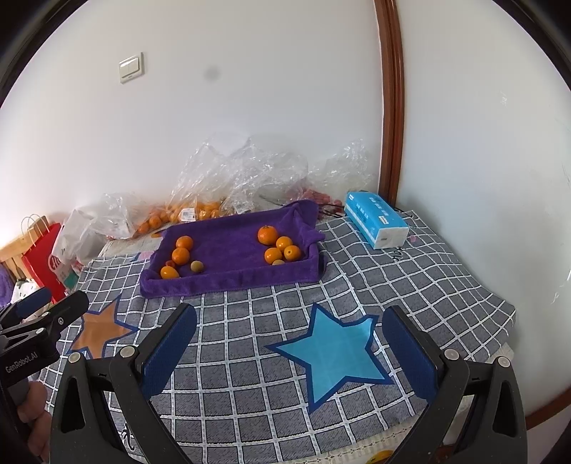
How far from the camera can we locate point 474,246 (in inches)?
15.54

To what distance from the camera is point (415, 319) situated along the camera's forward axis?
29.4 cm

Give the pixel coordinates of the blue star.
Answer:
(332,353)

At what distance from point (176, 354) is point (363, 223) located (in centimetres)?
45.2

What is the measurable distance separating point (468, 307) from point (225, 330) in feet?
1.402

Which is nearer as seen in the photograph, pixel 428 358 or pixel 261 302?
pixel 428 358

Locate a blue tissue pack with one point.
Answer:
(377, 223)

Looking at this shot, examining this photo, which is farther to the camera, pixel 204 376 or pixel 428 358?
pixel 204 376

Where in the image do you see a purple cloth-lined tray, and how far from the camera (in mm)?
(228, 282), 369 mm

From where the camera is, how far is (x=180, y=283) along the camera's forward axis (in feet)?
1.165

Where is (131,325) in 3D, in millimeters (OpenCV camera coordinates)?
(-286, 148, 302)

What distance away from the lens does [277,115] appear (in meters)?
0.564

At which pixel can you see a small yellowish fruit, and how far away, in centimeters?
(196, 266), 40.8 centimeters

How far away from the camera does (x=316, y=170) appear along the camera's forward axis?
0.632 m

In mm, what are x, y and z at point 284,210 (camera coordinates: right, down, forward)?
(-12, -81, 540)

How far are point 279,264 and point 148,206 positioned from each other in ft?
1.436

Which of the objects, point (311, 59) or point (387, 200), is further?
point (387, 200)

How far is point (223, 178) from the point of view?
0.579 meters

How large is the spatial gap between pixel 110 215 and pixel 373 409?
0.671 metres

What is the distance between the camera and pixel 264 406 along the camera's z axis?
0.216 meters

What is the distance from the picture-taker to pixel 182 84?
1.489 feet
